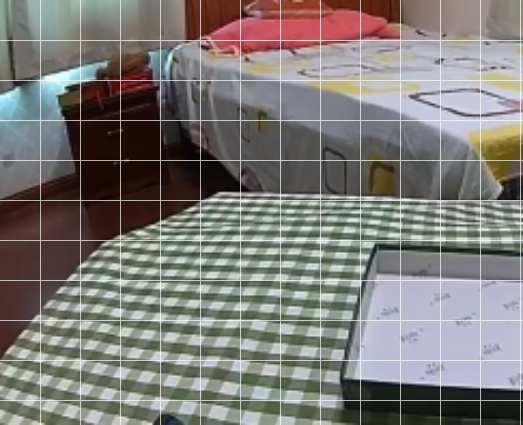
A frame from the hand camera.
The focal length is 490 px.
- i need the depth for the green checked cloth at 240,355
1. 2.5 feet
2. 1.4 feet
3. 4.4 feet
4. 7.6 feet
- 2.
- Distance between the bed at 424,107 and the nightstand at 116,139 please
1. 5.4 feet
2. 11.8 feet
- 1.
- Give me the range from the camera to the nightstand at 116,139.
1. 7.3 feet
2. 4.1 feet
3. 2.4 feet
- 1.
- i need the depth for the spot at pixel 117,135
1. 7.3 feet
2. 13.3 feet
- 1.
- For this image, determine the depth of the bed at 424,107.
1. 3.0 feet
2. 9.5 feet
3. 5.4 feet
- 1.
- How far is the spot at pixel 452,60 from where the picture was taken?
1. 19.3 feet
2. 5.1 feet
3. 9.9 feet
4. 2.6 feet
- 2.
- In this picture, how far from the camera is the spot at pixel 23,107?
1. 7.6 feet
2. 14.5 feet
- 1.
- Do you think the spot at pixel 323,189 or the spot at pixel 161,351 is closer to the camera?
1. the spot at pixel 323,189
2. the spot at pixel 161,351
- 2.
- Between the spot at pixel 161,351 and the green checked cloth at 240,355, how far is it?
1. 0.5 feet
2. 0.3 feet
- 2.
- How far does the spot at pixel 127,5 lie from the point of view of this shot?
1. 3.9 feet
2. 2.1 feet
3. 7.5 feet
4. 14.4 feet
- 3.
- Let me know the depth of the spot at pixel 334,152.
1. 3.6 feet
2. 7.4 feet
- 1.
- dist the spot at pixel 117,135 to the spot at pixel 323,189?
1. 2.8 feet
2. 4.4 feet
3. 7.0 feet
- 2.
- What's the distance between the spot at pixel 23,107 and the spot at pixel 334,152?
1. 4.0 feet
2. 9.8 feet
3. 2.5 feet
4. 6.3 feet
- 4.
